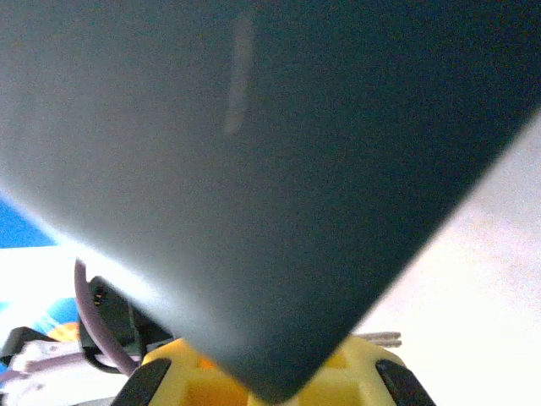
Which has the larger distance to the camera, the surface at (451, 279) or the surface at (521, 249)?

surface at (451, 279)

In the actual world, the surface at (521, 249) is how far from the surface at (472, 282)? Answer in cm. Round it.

4

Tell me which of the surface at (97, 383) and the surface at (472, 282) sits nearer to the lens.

surface at (472, 282)

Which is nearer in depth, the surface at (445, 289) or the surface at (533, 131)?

surface at (533, 131)

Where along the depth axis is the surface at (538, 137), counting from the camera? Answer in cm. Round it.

14

